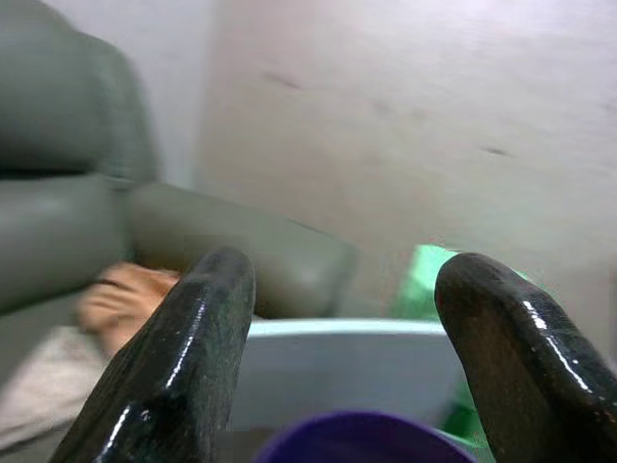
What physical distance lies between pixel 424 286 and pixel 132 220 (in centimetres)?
66.5

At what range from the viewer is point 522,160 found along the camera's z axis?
38.29 inches

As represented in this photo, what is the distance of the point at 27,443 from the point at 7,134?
56.7cm

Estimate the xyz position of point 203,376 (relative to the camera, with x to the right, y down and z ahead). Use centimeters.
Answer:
(-1.6, 2.2, 6.3)

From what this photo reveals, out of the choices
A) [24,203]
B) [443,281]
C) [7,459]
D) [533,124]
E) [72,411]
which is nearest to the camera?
[443,281]

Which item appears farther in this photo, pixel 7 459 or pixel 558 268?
pixel 558 268

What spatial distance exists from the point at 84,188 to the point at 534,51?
41.04 inches

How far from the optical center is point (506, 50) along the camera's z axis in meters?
0.950

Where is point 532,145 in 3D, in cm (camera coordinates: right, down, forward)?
(52.6, -20.2, 95.5)

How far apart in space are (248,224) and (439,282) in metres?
0.846

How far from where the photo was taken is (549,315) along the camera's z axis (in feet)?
0.220

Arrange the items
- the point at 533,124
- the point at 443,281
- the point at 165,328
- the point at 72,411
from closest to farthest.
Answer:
the point at 165,328 < the point at 443,281 < the point at 72,411 < the point at 533,124

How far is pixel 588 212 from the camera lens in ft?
3.012

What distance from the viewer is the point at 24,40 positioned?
81.7 cm

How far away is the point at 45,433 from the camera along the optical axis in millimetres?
558

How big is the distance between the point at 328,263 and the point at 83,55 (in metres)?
0.697

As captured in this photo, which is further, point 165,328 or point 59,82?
point 59,82

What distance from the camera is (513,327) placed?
0.068 metres

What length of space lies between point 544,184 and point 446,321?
3.322 ft

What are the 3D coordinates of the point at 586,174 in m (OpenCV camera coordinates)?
(0.625, -0.129, 0.910)

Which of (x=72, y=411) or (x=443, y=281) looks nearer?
(x=443, y=281)

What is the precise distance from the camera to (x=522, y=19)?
923mm

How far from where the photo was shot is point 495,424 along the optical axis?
7.6 cm
